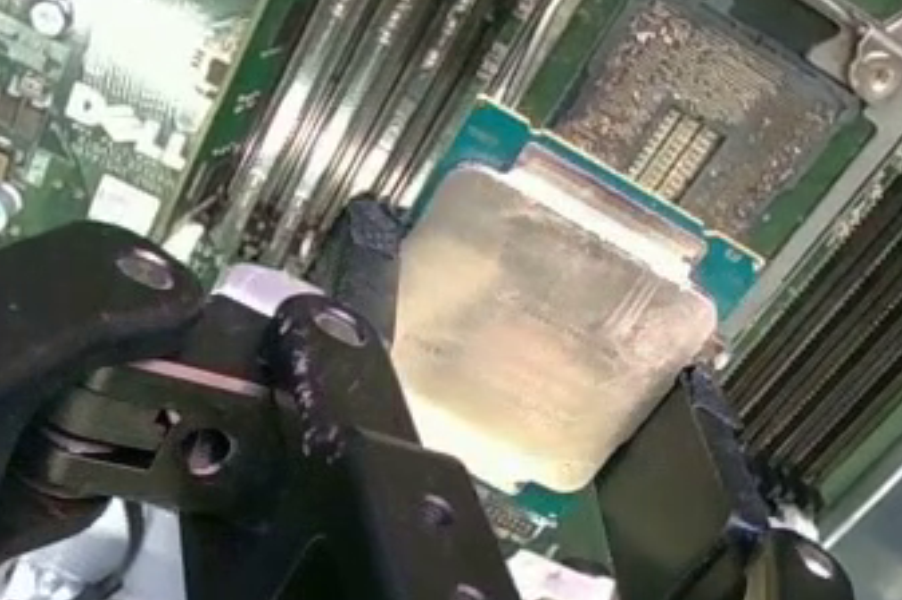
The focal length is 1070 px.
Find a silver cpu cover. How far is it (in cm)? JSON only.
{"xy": [552, 314], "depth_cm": 14.2}
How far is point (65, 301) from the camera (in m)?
0.09
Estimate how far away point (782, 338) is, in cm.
24.1
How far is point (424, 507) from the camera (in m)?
0.09
